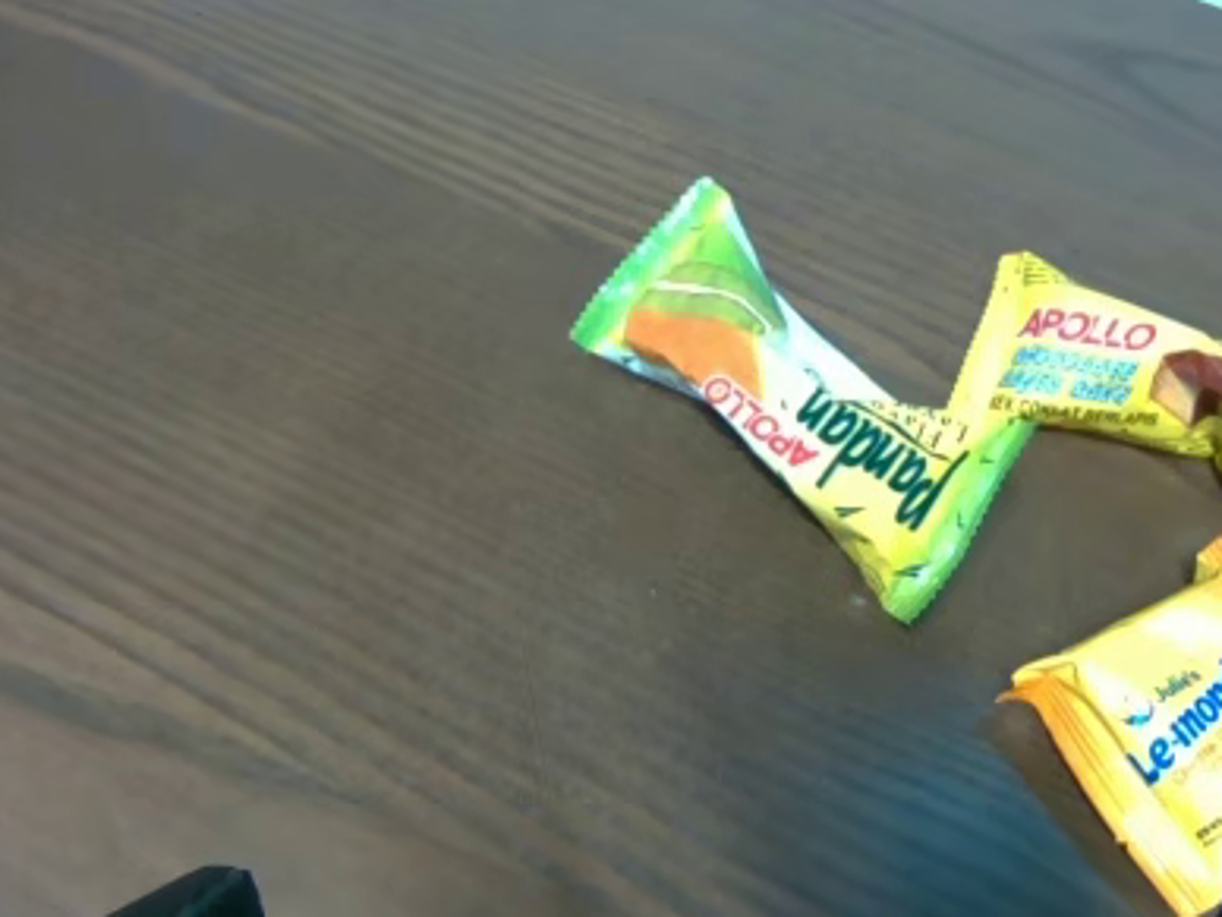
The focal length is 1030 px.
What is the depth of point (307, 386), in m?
0.266
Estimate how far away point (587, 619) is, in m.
0.238
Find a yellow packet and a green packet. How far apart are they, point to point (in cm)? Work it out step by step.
Yellow packet: at (1201, 707), depth ≈ 21.9 cm
Green packet: at (892, 467), depth ≈ 24.0 cm
Gap in the image plane ≈ 8.3 cm
Depth gap = 24.0 − 21.9 = 2.1 cm
Distance = √(gap in the image plane² + depth gap²) = √(8.3² + 2.1²) = 8.6 cm
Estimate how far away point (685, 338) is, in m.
0.256
